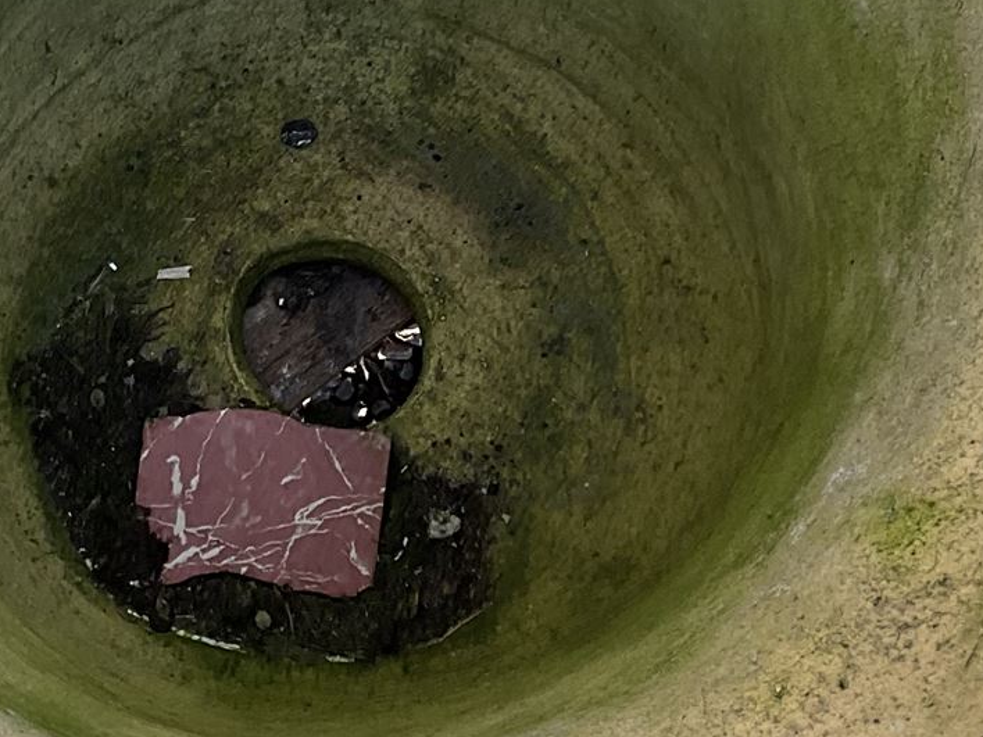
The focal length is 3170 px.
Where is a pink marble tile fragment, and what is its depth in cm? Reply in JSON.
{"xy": [264, 498], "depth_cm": 123.0}
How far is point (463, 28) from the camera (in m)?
1.284
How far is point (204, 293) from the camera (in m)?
1.277
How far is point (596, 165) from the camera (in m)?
1.264
